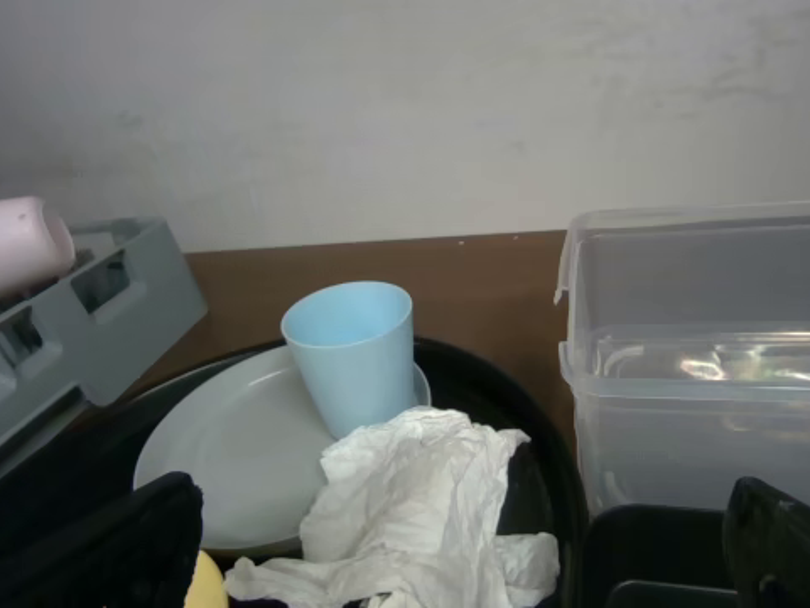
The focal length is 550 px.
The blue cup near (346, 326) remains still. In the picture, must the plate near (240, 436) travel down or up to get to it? Up
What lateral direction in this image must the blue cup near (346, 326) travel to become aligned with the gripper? Right
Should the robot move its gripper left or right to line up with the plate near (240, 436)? Left
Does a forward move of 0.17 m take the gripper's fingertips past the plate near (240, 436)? No
